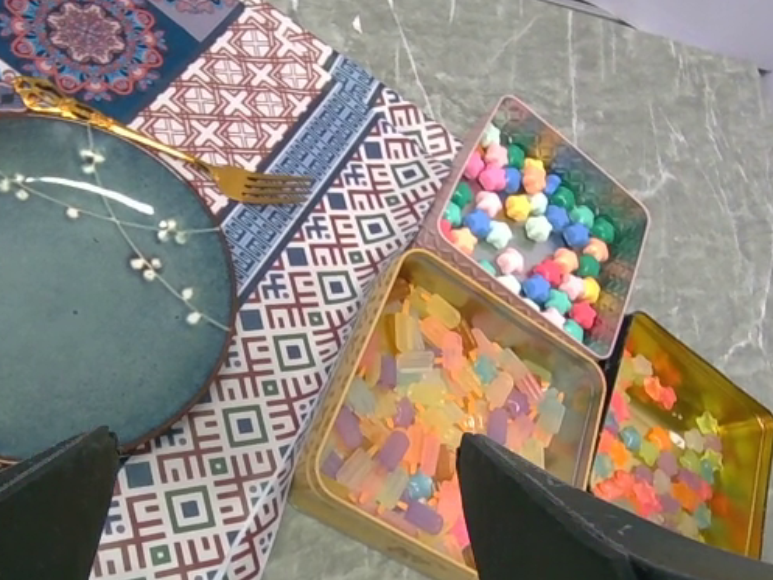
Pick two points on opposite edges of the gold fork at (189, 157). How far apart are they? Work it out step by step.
Physical size ~ 19.6 cm
Endpoints: (20, 95), (303, 200)
Apparent size = sqrt((303 - 20)**2 + (200 - 95)**2) = 302 px
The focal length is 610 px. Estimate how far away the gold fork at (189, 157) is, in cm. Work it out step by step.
Distance = focal length * physical size / apparent size = 610 * 19.6 / 302 = 39.6 cm
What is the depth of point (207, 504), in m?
0.358
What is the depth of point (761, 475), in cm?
49.1
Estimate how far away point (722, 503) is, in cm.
50.7
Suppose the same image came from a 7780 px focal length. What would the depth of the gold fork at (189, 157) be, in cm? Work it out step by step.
Distance = focal length * physical size / apparent size = 7780 * 19.6 / 302 = 504.9 cm
